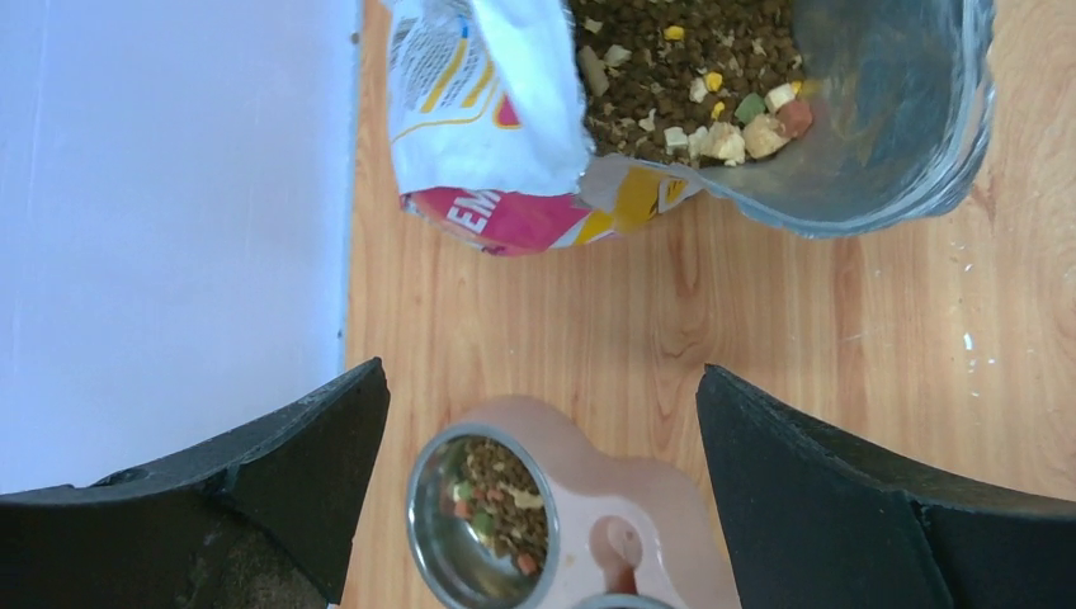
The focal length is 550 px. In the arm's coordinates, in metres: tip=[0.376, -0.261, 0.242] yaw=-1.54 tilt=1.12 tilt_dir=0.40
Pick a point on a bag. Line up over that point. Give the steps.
Bag: at (503, 176)
Spot straight below the gripper: (760, 373)
Offset right in the image ≈ -0.033 m
Offset up in the image ≈ 0.068 m
Image right, in the arm's axes = (cos(yaw), sin(yaw)) = (cos(-1.54), sin(-1.54)) = (0.031, -1.000)
Image up, in the arm's axes = (-sin(yaw), cos(yaw)) = (1.000, 0.031)
Move = offset right × image right + offset up × image up = -0.033 × (0.031, -1.000) + 0.068 × (1.000, 0.031) = (0.067, 0.035) m
Goal = tip + move = (0.376, -0.261) + (0.067, 0.035) = (0.443, -0.226) m
Length of the move = √(0.067² + 0.035²) = 0.076 m
Lined up to begin with (within 0.02 m)? 0.076 ≥ 0.02, so no
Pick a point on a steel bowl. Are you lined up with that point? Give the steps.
Steel bowl: at (476, 580)
Spot straight below the gripper: (760, 373)
Offset right in the image ≈ -0.192 m
Offset up in the image ≈ -0.153 m
Image right, in the arm's axes = (cos(yaw), sin(yaw)) = (cos(-1.54), sin(-1.54)) = (0.031, -1.000)
Image up, in the arm's axes = (-sin(yaw), cos(yaw)) = (1.000, 0.031)
Move = offset right × image right + offset up × image up = -0.192 × (0.031, -1.000) + (-0.153) × (1.000, 0.031) = (-0.159, 0.187) m
Goal = tip + move = (0.376, -0.261) + (-0.159, 0.187) = (0.217, -0.074) m
Length of the move = √((-0.159)² + 0.187²) = 0.245 m
Lined up (within 0.02 m)? 0.245 ≥ 0.02, so no
